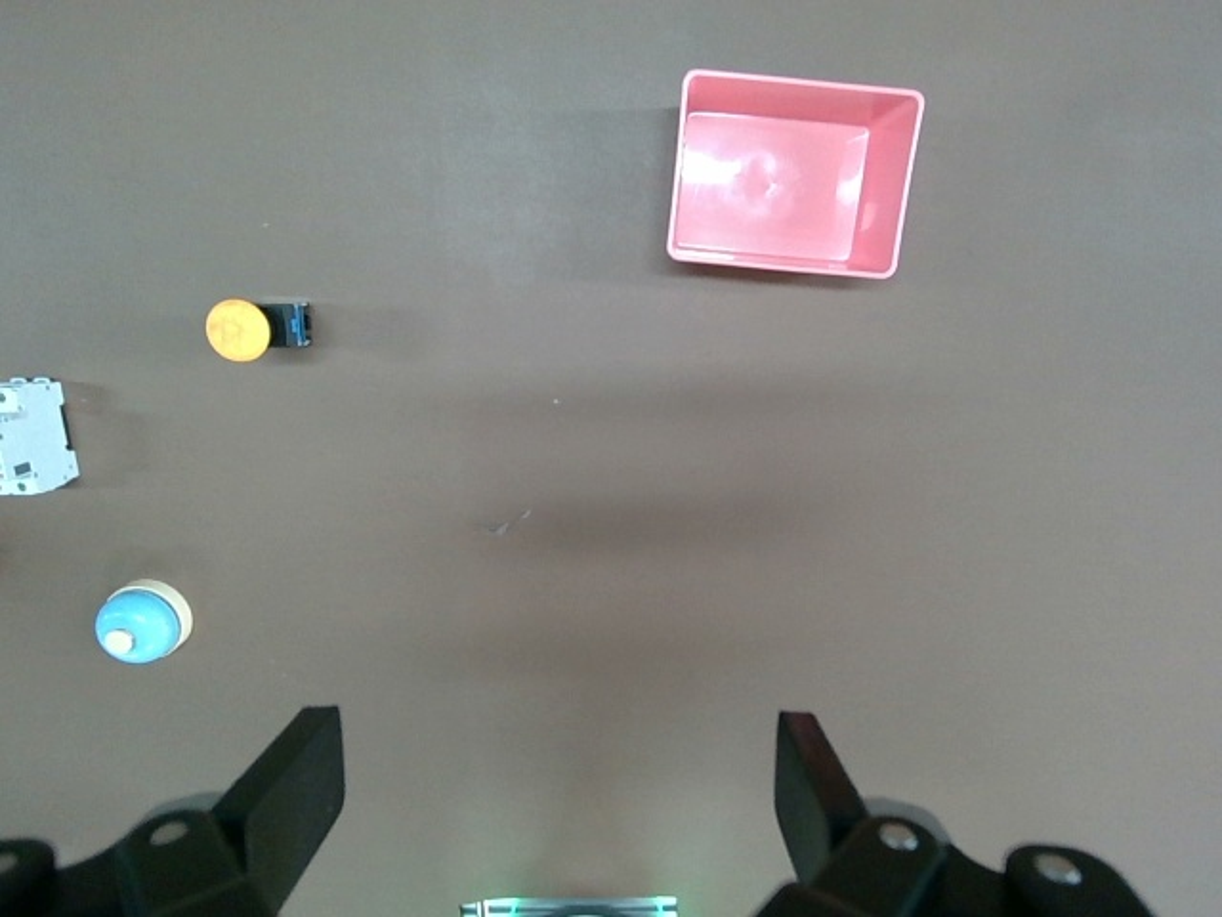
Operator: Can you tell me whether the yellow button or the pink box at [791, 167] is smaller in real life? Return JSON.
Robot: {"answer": "yellow button"}
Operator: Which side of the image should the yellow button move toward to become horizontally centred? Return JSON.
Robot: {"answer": "right"}
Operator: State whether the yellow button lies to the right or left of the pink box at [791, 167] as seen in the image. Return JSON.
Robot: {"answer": "left"}
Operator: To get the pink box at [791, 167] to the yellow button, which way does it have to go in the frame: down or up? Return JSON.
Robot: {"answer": "down"}
